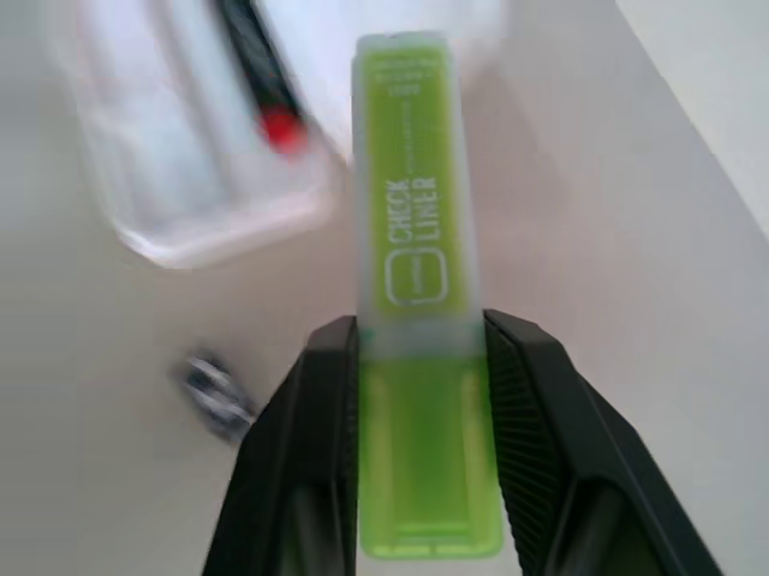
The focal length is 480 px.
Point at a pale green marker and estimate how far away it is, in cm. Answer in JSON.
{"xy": [428, 491], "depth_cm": 8.3}
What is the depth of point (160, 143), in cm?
20.6
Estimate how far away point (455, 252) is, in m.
0.092
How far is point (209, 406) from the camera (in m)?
0.171
